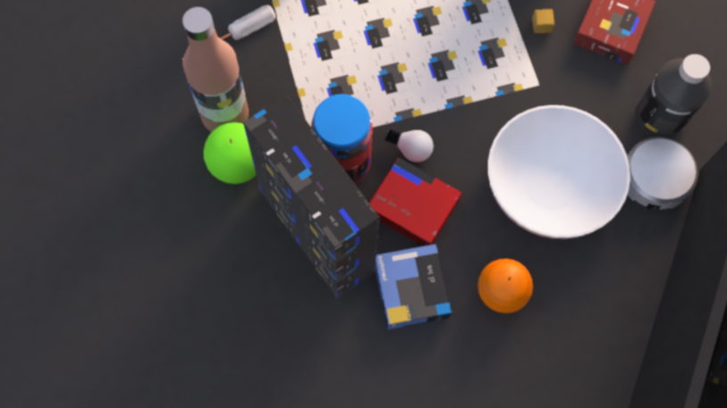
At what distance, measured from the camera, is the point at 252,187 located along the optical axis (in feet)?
3.887

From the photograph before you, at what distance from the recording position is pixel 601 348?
1.126 metres

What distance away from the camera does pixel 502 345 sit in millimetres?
1125

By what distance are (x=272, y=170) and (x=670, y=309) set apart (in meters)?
0.466

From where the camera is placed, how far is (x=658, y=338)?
108.3 centimetres

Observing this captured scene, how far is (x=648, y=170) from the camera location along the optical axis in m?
1.161

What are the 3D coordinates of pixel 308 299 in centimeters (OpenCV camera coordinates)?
(-6.5, 11.2, 114.0)

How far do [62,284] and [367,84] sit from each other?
0.446m

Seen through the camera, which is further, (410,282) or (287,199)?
(410,282)

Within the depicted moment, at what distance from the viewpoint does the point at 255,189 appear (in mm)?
1184

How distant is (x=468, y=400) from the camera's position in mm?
1104

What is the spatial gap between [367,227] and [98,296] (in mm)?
373

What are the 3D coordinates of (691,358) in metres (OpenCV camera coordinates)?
(0.309, 0.146, 0.923)

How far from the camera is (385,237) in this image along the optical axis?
1.166 metres

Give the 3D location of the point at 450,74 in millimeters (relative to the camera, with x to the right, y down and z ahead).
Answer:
(110, -165, 1238)

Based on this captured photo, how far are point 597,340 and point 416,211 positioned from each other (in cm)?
25.7

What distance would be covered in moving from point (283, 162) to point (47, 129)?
395 mm

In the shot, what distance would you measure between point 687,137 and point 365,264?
1.462 ft

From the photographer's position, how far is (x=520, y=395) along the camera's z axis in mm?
1107
